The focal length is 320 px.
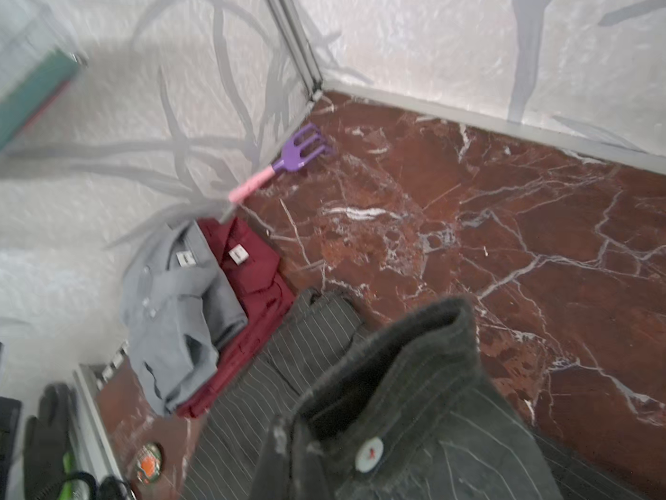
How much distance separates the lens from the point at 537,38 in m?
0.401

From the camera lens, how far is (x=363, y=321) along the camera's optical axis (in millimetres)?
411

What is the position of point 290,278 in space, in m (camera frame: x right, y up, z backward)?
(-0.070, -0.043, -0.497)

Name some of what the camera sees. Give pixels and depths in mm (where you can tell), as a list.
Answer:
- buttoned sleeve cuff (409, 402)
- grey shirt (177, 314): 409 mm
- dark red shirt (251, 275): 492 mm

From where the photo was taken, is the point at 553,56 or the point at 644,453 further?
the point at 553,56

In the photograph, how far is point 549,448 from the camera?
324 millimetres

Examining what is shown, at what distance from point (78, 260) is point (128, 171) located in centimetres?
16.9

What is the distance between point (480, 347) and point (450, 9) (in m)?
0.386

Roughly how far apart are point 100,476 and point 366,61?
2.553ft

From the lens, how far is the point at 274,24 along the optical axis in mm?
580

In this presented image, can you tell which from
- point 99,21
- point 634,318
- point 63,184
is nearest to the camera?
point 634,318

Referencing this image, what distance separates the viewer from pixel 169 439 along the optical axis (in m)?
0.452

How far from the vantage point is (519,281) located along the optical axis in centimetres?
40.1

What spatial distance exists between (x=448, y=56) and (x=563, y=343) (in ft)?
1.217

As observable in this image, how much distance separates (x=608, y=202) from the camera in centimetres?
40.7

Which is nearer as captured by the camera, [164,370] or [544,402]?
[544,402]

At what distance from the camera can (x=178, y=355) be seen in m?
0.430

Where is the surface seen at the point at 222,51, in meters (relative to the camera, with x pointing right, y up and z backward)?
(-0.194, 0.322, -0.531)
